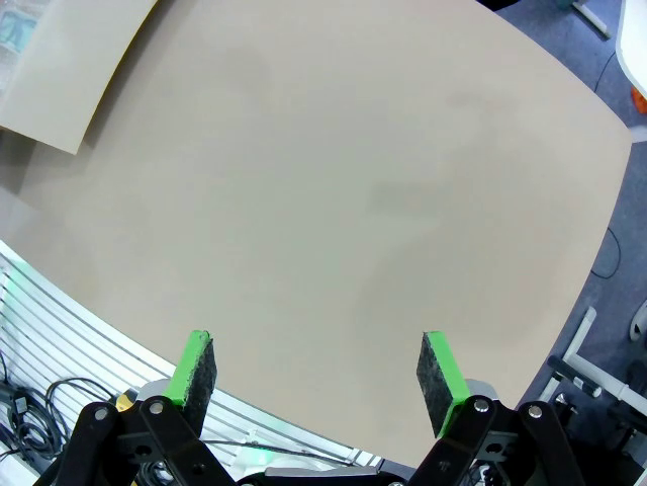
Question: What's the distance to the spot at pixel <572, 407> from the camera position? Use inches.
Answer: 50.8 in

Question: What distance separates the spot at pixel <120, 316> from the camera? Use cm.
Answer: 40.6 cm

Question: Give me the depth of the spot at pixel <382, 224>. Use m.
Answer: 0.405 m

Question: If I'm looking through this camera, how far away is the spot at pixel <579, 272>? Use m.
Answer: 0.427 m

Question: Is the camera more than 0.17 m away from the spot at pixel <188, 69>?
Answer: yes

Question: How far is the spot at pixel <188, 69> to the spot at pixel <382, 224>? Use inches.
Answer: 11.4 in

